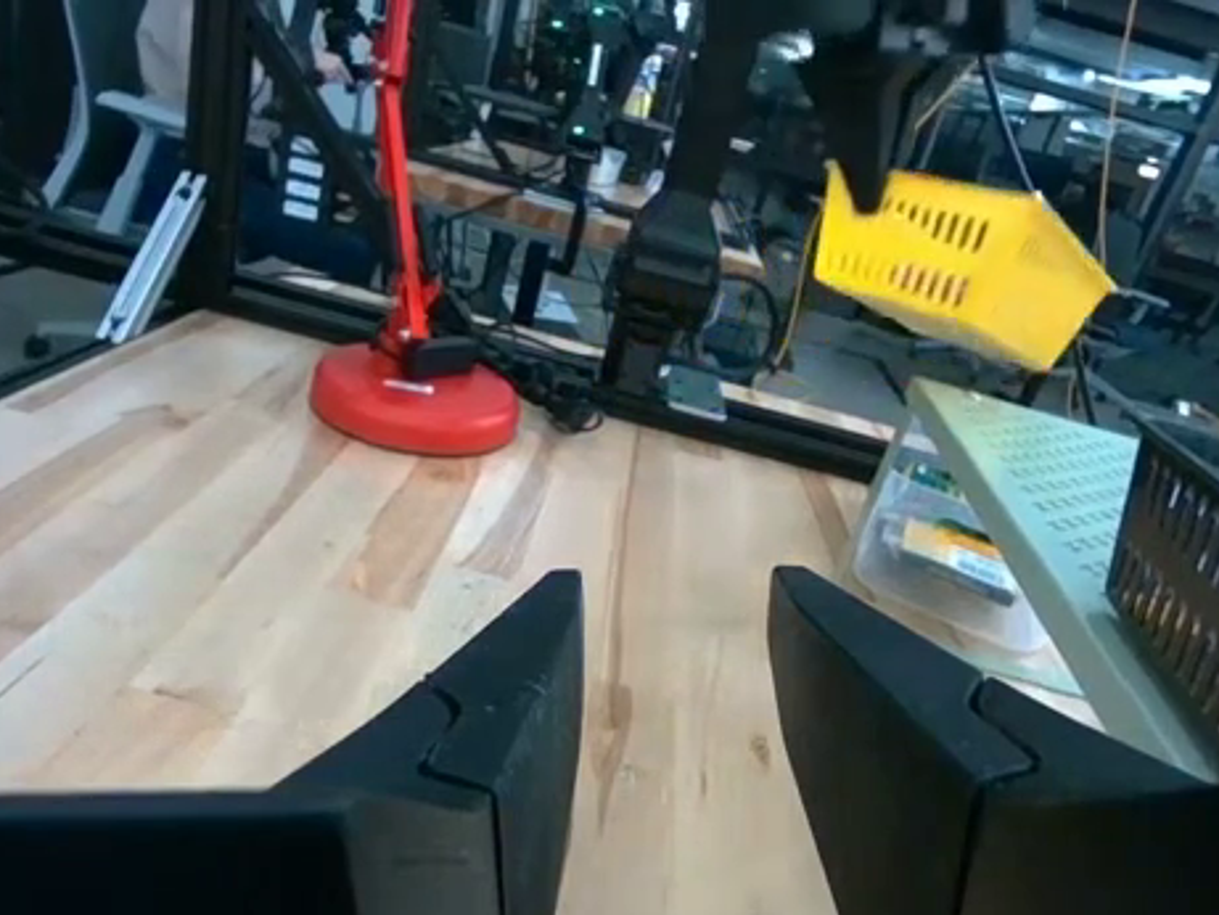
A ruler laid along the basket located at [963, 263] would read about 137 mm.
